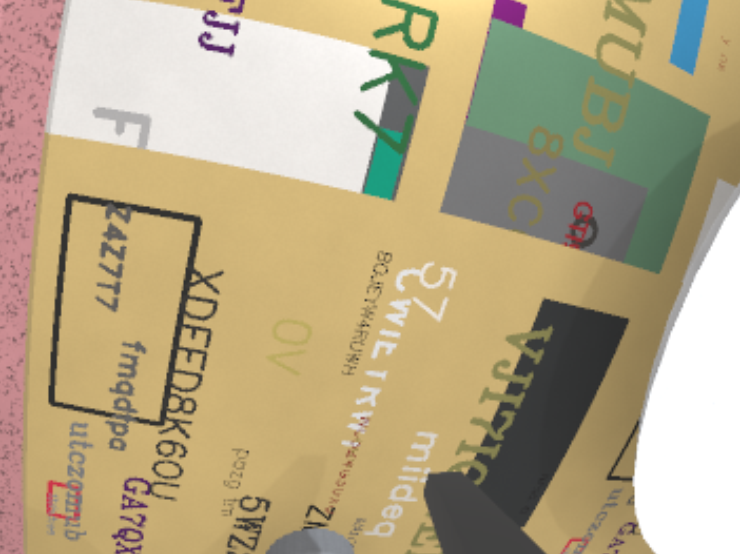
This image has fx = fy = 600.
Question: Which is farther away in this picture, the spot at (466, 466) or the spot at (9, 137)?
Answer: the spot at (9, 137)

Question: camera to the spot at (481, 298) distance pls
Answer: 16.5cm

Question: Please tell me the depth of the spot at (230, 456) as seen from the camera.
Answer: 16.7cm

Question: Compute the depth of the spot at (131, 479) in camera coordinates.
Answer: 16.3cm

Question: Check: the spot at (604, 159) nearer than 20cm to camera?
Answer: yes

